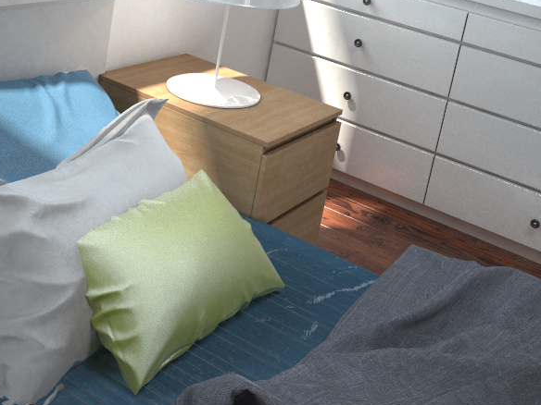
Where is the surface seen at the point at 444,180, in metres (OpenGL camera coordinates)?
(0.63, 0.08, -2.98)

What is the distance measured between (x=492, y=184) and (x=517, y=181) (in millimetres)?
89

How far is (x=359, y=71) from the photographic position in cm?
303

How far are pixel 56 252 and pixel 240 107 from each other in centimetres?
90

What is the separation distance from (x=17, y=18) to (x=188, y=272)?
2.79 feet

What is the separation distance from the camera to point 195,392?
49.0 inches

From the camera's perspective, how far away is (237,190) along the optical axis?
86.3 inches

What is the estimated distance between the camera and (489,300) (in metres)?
1.78

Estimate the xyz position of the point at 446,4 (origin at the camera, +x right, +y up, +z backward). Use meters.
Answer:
(0.62, 0.69, -2.79)

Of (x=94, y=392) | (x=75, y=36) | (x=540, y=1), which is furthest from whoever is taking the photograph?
(x=540, y=1)

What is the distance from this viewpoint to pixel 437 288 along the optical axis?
1821 mm

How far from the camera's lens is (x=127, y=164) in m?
1.77

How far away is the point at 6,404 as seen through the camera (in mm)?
1445

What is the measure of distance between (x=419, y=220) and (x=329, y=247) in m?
0.47

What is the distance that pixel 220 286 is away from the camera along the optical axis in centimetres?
165

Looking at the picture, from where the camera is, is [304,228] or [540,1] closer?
[304,228]

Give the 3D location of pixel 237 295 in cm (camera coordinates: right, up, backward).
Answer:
(-7, -18, -170)

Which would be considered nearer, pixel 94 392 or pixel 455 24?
pixel 94 392

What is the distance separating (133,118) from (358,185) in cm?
141

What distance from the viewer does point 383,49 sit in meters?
2.95

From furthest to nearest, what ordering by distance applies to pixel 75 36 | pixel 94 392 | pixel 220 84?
pixel 220 84, pixel 75 36, pixel 94 392

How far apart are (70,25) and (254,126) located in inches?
22.5
